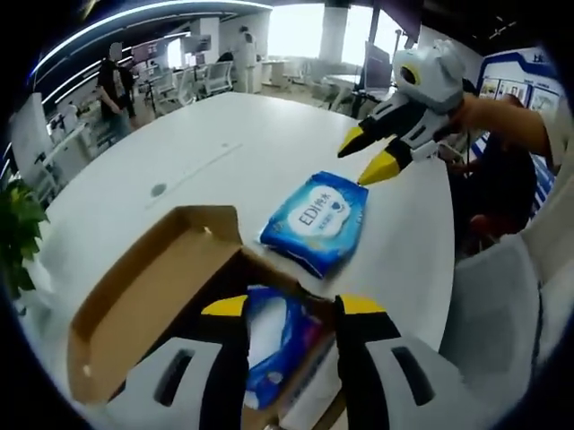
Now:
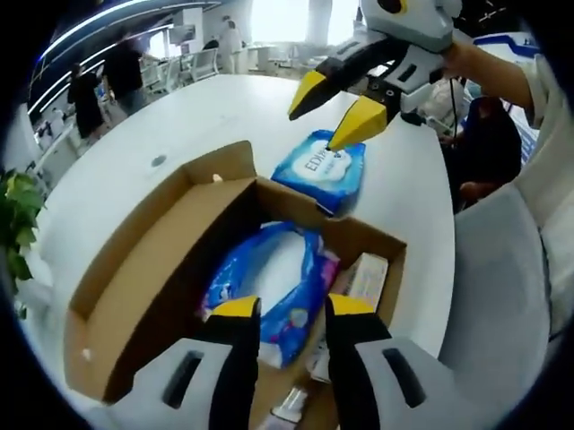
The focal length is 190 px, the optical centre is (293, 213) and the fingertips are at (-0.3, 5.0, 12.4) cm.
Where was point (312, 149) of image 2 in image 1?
[310, 197]
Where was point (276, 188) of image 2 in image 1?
[260, 262]
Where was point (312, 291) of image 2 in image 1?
[288, 358]
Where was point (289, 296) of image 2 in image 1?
[266, 361]
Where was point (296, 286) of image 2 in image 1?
[273, 353]
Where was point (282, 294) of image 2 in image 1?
[261, 358]
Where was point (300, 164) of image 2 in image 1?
[295, 216]
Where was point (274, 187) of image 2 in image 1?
[259, 261]
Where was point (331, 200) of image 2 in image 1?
[320, 263]
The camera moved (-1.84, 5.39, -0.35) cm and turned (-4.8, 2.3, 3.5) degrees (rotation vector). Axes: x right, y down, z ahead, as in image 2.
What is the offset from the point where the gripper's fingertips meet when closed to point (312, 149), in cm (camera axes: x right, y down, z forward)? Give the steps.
Match in image 1: (310, 197)
Lens distortion: too large to triangulate
Depth by eye ≈ 29.5 cm
Right of the camera ≈ 3.0 cm
Down from the camera ≈ -10.5 cm
From the fingertips = (right, down, depth) - fingertips = (3.0, -10.5, 29.5) - (-0.3, 5.0, 12.4) = (3.3, -15.5, 17.1) cm
Between the fingers? no
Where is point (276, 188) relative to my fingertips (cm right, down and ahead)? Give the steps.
Match in image 1: (260, 262)
Lens distortion: small
Without the rotation = (260, 262) rotated by (4.8, -2.3, -3.5) degrees = (255, 248)
Parallax in y = 248 - 188 = 60 px
Pixels from centre = 248 - 213 = 35 px
Depth = (focal length × move down - pixels from centre × move ahead) / parallax = (190 × 5.39 - 35 × (-0.35)) / 60 = (1024.1 - (-12.25)) / 60 = 1036.35 / 60 = 17.3 cm
Right of the camera = (x - centre x) × depth / focal length = (276 - 293) × 17.3 / 190 = -1.5 cm
Down from the camera = (y - centre y) × depth / focal length = (188 - 213) × 17.3 / 190 = -2.3 cm
From the fingertips = (right, down, depth) - fingertips = (-1.5, -2.3, 17.3) - (-0.3, 5.0, 12.4) = (-1.2, -7.3, 4.9) cm
Between the fingers? no
